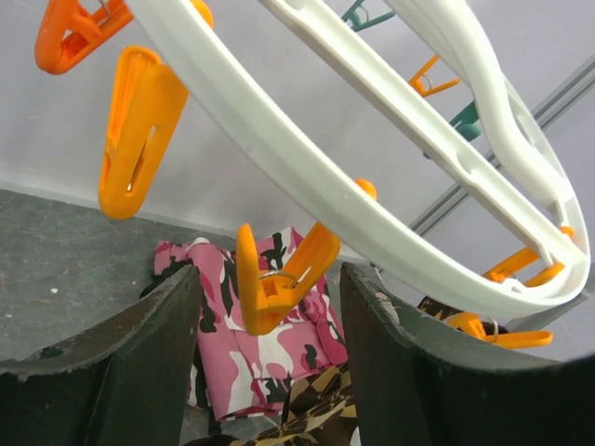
**Question:** which one is more distant the spot at pixel <392, 222> or the spot at pixel <269, 90>
**Answer:** It's the spot at pixel <269, 90>.

**Question:** Could you check which is nearer to the camera, the spot at pixel <403, 57> or the spot at pixel <296, 154>?
**Answer:** The spot at pixel <296, 154> is closer to the camera.

**Question:** need distance the spot at pixel <482, 113> to the spot at pixel <123, 102>
Measure in cm.
**Answer:** Close to 20.8 cm.

**Question:** What is the distance between the spot at pixel <392, 222> and the spot at pixel <269, 90>, measured point to point? Measure in cm.
**Answer:** 49.3 cm

**Question:** Please give distance of the spot at pixel <296, 154> from the spot at pixel <308, 318>. Measure in cm.
**Answer:** Estimated: 54.8 cm.

